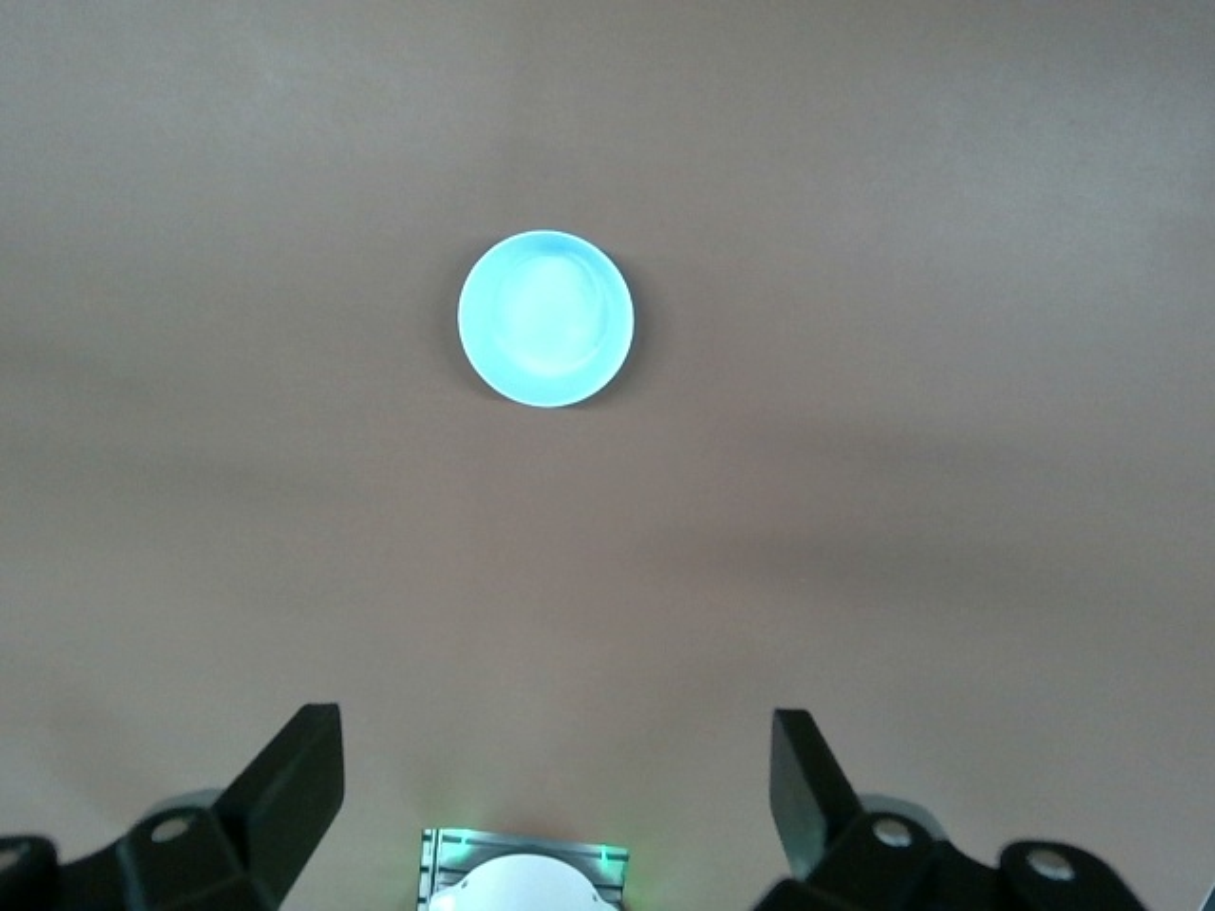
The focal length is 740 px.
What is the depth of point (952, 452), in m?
0.577
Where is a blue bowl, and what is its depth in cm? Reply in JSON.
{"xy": [545, 304], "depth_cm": 53.8}
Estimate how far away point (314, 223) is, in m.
0.520
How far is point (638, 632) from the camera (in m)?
0.623
